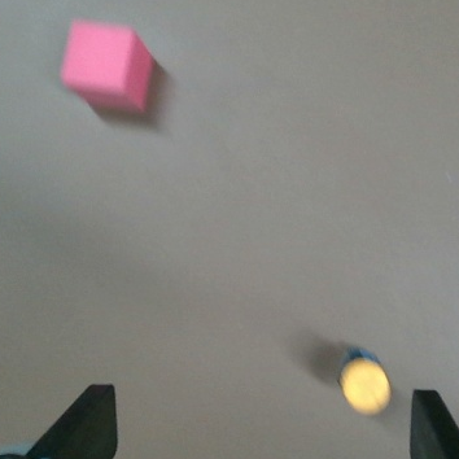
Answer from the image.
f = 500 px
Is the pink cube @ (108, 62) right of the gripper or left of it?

Left, judging by the image.

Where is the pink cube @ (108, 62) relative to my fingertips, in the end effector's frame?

Move the gripper 161 mm left, 186 mm up and 309 mm forward.

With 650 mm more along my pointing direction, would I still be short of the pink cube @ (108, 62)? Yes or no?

no

